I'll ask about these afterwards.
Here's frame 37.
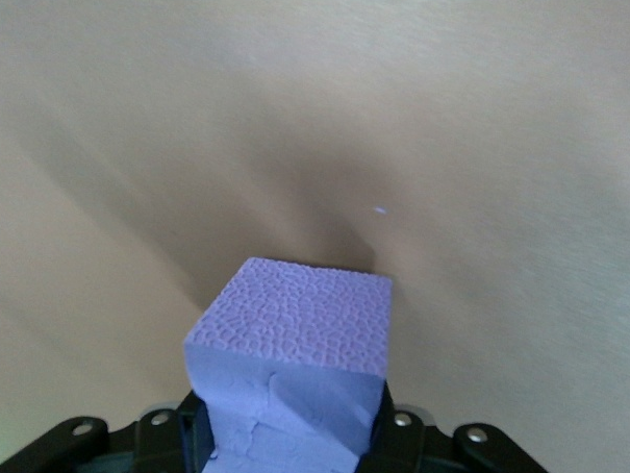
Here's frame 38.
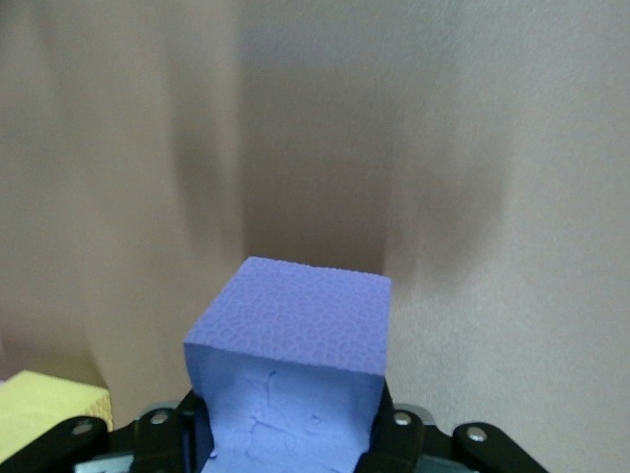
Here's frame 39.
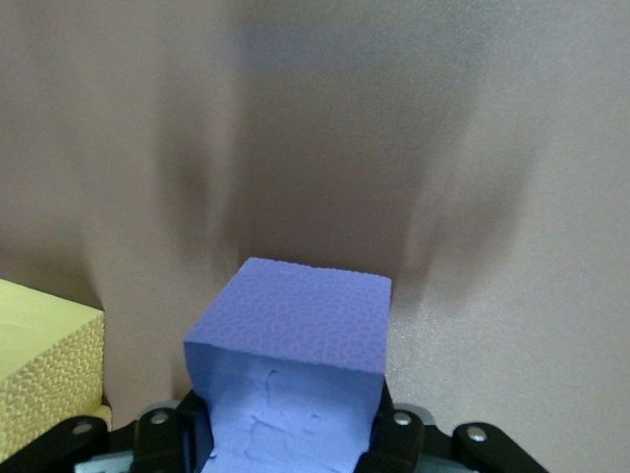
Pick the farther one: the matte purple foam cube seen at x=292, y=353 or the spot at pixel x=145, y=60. the spot at pixel x=145, y=60
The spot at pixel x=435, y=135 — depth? 14.6 centimeters
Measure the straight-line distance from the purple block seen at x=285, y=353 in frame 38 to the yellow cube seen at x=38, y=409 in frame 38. 19.2 centimeters
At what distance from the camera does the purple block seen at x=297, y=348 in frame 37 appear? 11.7 centimeters
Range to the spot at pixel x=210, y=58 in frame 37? 15.5 centimeters
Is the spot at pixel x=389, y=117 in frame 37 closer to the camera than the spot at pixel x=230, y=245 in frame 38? yes
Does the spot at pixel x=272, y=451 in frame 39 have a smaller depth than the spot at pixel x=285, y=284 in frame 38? yes
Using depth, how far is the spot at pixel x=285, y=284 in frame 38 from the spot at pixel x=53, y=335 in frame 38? 17.8 centimeters
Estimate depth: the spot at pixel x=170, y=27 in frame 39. 15.5 centimeters
